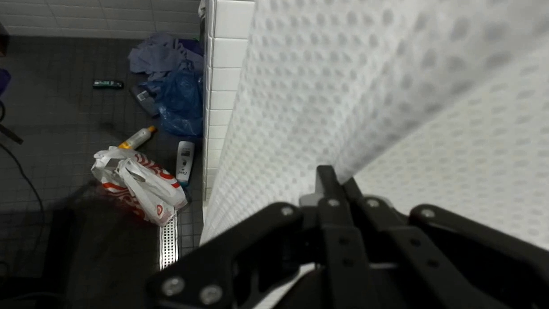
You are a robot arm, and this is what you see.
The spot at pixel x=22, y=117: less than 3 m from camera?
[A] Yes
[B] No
[A] Yes
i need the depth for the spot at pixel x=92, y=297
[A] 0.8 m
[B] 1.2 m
[B] 1.2 m
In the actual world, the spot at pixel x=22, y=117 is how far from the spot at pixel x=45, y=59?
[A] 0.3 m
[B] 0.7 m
[A] 0.3 m
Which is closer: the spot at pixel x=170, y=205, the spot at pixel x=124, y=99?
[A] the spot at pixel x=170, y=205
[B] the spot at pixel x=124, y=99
[A] the spot at pixel x=170, y=205
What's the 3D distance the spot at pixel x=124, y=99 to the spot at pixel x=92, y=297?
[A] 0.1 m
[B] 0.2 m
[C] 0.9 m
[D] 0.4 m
[C] 0.9 m
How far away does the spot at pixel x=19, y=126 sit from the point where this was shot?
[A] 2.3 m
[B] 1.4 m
[B] 1.4 m
